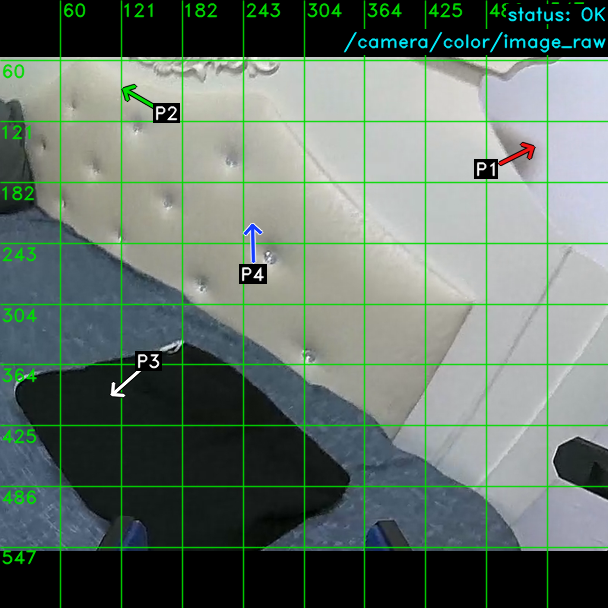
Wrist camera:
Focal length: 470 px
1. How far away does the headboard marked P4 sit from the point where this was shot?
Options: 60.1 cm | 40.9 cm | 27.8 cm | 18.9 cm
60.1 cm
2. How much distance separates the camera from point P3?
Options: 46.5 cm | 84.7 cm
46.5 cm
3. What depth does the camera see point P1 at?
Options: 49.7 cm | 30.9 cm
49.7 cm
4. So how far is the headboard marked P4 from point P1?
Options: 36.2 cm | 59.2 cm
36.2 cm
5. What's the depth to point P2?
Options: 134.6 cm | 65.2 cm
65.2 cm
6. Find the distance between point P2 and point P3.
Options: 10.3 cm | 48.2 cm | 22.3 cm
48.2 cm
